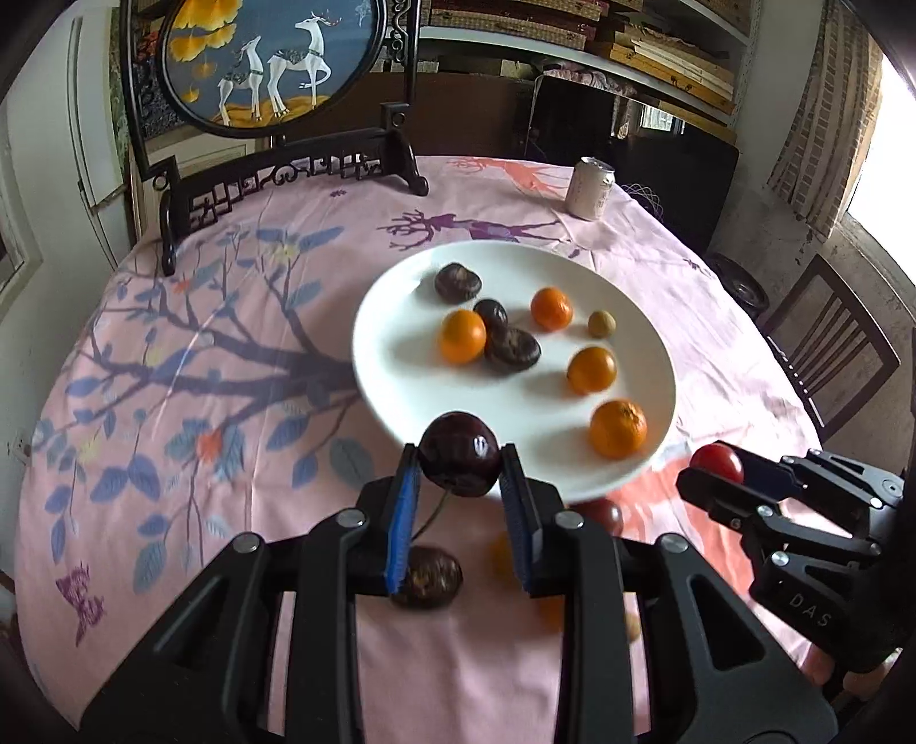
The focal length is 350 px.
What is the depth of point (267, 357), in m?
0.258
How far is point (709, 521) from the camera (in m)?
0.199
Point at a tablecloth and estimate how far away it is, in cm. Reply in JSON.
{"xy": [200, 401], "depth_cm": 22.3}
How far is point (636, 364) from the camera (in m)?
0.278
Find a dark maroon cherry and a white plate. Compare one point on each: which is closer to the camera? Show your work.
Dark maroon cherry: pixel (459, 454), depth ≈ 10.8 cm
White plate: pixel (400, 395), depth ≈ 23.5 cm
Depths: 10.8 < 23.5
Closer: dark maroon cherry
